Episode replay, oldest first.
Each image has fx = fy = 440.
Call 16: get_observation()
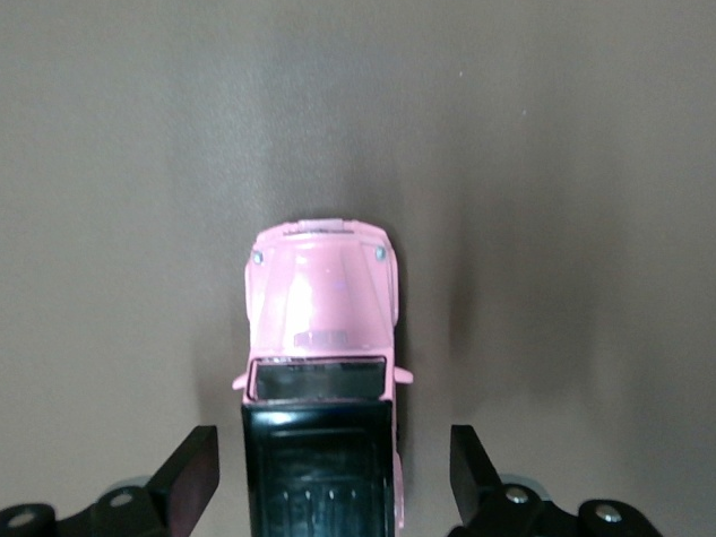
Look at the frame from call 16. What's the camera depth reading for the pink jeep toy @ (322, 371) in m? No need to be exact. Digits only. 0.13
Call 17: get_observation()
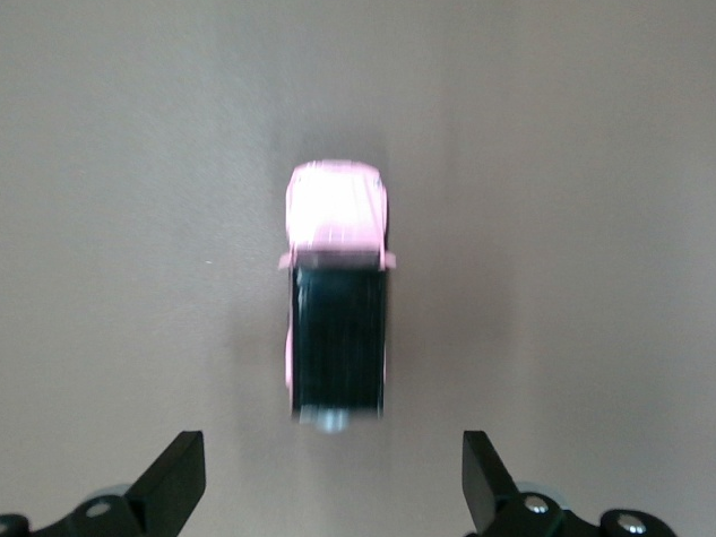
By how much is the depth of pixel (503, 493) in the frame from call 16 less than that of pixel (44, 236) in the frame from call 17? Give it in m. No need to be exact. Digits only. 0.13
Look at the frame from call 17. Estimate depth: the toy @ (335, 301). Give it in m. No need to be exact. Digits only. 0.19
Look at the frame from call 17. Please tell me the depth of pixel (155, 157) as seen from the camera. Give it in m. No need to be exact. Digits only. 0.24
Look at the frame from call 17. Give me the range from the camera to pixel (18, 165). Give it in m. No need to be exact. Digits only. 0.23
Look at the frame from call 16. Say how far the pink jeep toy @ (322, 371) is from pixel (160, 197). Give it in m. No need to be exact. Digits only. 0.09
